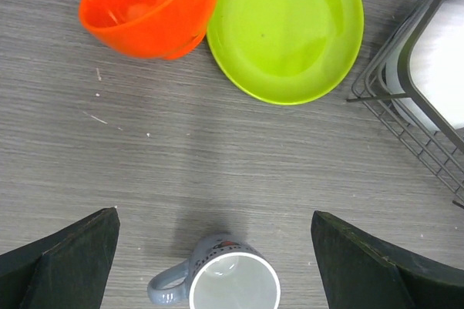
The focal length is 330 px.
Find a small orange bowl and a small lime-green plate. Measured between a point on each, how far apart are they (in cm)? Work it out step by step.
Small orange bowl: at (150, 23), depth ≈ 21.3 cm
Small lime-green plate: at (284, 35), depth ≈ 31.4 cm
Difference in the image plane ≈ 11.1 cm
Depth difference = 31.4 − 21.3 = 10.1 cm
Total distance = √(difference in the image plane² + depth difference²) = √(11.1² + 10.1²) = 15.0 cm
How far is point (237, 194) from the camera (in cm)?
32.7
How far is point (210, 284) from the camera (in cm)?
30.5
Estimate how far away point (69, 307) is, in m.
0.10
